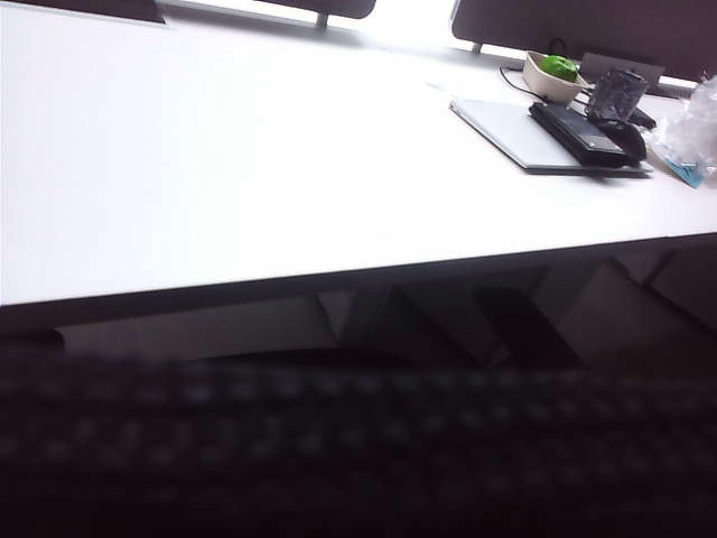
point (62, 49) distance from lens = 62.0 cm.
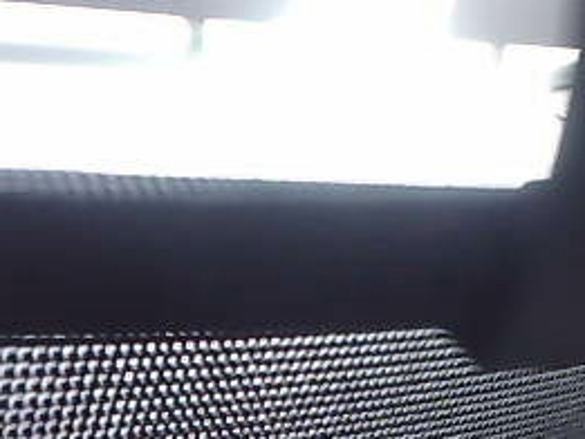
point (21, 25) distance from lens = 104.2 cm.
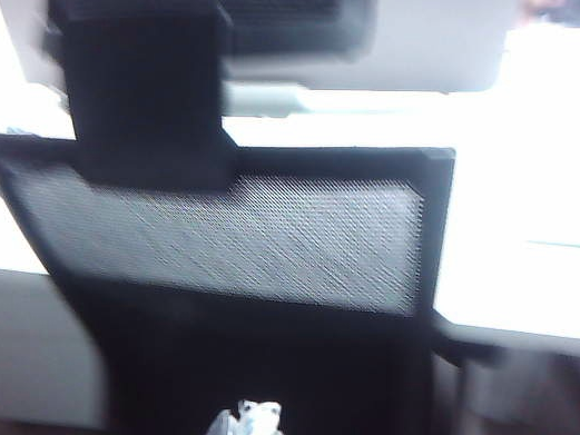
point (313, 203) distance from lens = 42.2 cm.
